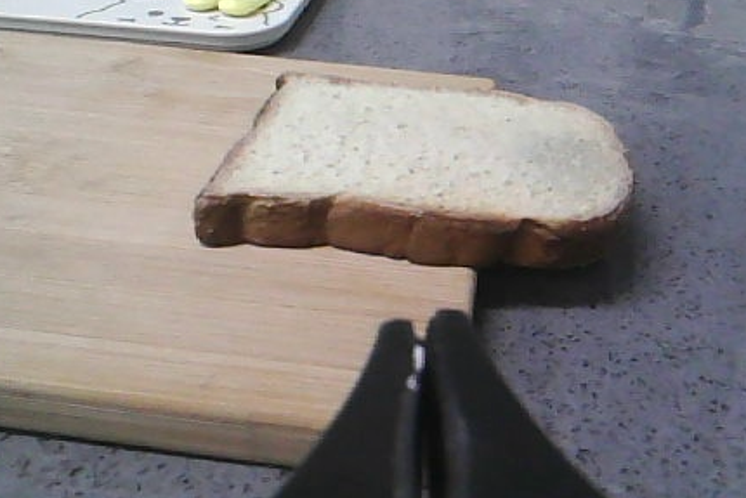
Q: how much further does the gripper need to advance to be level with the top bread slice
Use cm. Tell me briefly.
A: Roughly 16.5 centimeters ahead of the tips.
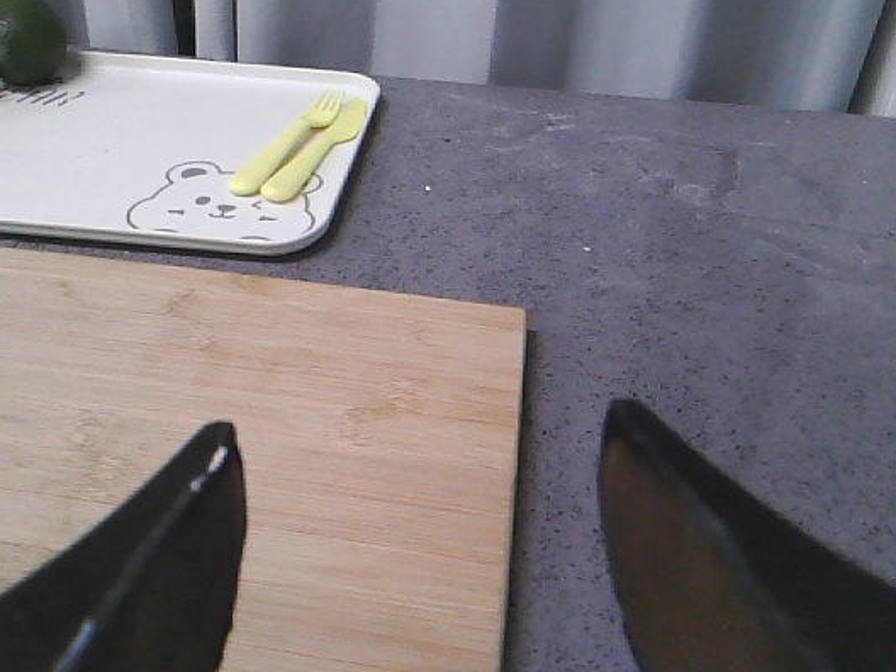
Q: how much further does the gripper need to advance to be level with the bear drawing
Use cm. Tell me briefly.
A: Roughly 40.2 centimeters ahead of the tips.
